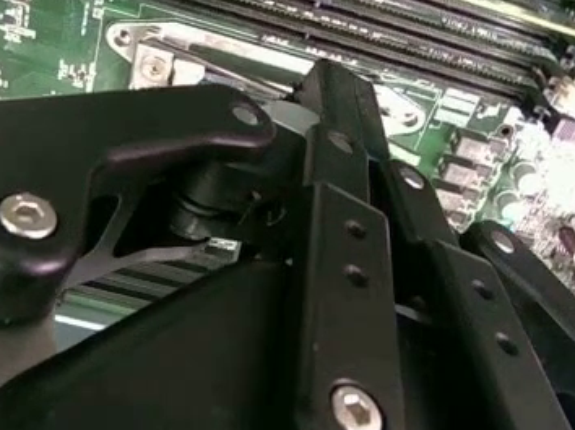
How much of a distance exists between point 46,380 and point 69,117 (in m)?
0.041

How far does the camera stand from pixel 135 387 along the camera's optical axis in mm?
67

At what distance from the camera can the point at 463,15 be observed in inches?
7.19

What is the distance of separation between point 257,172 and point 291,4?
88 mm

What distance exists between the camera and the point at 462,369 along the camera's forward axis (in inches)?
3.34

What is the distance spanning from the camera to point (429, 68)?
0.632ft

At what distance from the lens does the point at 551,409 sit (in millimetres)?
81

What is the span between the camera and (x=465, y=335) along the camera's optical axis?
8.7cm

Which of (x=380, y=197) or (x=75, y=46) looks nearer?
(x=380, y=197)

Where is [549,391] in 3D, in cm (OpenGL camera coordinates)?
(3.3, -2.2, -8.4)

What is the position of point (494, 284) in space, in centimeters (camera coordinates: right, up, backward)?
(3.2, -1.0, -10.0)

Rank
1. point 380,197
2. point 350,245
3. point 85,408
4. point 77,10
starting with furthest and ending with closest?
1. point 77,10
2. point 380,197
3. point 350,245
4. point 85,408

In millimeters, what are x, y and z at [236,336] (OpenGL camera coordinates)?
(-6, -14, -79)

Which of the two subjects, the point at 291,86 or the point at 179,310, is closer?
the point at 179,310

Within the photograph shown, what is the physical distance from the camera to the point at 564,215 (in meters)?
0.230

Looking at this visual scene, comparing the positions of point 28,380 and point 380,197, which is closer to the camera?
point 28,380

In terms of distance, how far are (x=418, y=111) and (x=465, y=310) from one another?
0.126 m

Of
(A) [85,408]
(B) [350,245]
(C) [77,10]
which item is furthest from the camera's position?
(C) [77,10]

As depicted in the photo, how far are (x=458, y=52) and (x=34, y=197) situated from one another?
0.480 feet

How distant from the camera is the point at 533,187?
0.699ft

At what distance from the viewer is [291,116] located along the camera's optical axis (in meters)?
0.131

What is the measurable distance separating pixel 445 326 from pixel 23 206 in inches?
2.27

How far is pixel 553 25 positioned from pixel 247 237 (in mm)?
97
